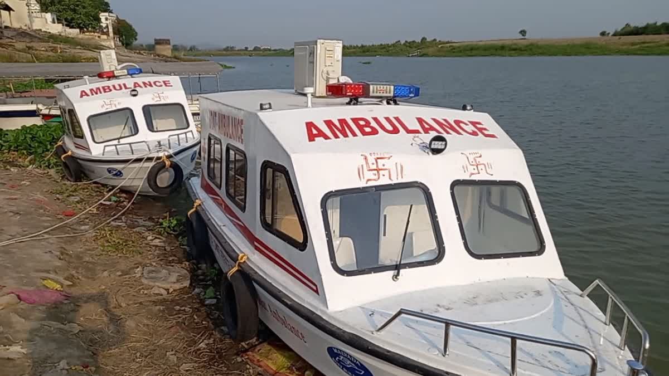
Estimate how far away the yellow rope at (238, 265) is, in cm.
560.2
